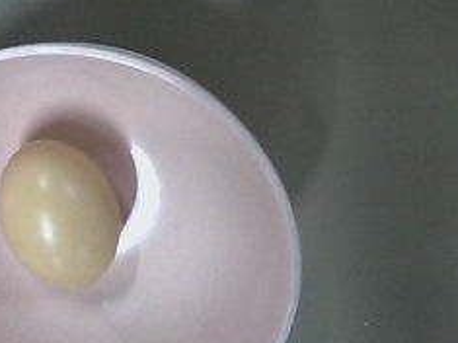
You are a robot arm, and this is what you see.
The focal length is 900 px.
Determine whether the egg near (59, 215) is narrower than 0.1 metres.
Yep

